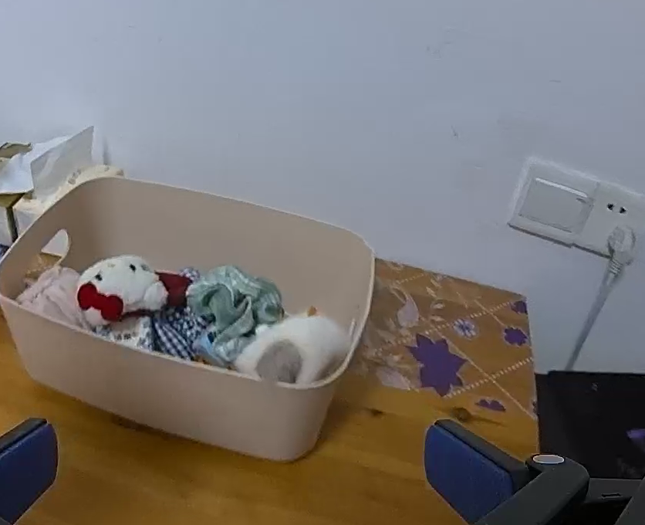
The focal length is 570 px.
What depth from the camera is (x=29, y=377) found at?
0.47 meters

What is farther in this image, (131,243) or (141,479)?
(131,243)

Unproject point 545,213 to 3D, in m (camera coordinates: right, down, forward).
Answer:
(0.254, -0.057, 0.620)

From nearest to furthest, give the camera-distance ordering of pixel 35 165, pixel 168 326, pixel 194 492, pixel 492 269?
pixel 194 492, pixel 168 326, pixel 35 165, pixel 492 269

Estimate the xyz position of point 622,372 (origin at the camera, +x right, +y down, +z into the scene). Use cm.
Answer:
(40.6, 14.0, 68.8)

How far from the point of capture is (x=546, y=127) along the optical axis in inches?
22.36

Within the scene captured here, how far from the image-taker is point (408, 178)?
632 mm

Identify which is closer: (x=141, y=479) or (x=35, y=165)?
(x=141, y=479)

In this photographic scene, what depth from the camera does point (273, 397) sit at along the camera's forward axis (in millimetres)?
380

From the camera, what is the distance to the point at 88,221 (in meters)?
0.54

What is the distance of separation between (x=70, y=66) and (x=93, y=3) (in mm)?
87

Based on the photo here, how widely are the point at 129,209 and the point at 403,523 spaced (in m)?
0.39

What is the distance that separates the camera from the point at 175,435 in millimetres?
456

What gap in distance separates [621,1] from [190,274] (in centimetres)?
51.0

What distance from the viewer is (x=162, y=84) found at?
0.61 metres

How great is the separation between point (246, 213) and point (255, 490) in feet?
0.83

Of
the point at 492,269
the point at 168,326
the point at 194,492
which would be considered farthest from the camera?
the point at 492,269

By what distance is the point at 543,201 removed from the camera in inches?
24.15

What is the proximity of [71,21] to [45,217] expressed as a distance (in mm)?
255

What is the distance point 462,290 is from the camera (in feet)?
2.22

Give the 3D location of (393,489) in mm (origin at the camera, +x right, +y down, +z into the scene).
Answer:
(63, 187, 451)

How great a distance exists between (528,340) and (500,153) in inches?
8.31
